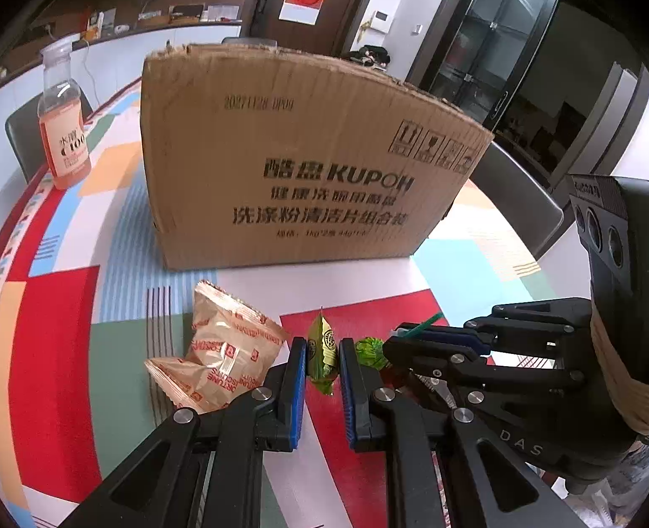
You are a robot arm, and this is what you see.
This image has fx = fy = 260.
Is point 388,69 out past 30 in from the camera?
yes

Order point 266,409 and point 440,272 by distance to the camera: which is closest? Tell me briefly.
Should be point 266,409.

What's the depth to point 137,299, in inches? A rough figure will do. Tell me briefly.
6 in or so.

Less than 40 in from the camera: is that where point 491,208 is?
yes

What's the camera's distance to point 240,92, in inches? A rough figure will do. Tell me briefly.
4 in, roughly.

